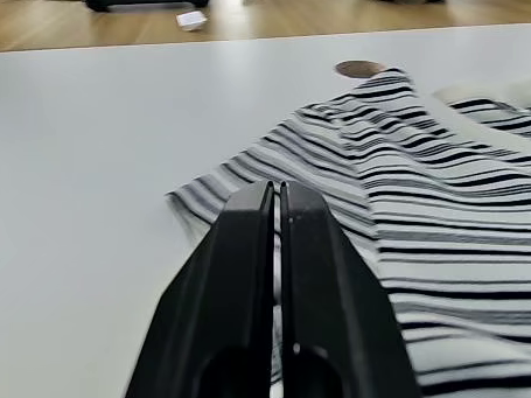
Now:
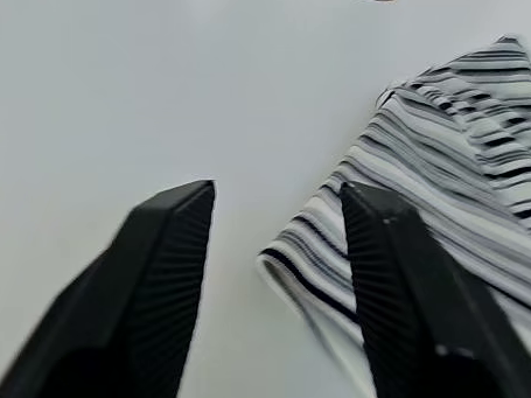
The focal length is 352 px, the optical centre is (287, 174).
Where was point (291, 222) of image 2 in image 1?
moved
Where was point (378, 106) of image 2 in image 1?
moved
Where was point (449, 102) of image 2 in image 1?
moved
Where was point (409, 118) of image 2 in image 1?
moved
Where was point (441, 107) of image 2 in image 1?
moved
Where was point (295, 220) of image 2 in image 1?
moved
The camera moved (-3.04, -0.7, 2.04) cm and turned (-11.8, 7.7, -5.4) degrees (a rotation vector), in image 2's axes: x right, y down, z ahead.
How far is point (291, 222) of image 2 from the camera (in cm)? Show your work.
Same point in image 1: it moved, so can't triangulate
Depth by eye ≈ 13.1 cm
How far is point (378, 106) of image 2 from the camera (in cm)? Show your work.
Same point in image 1: it moved, so can't triangulate
Depth by eye ≈ 19.0 cm
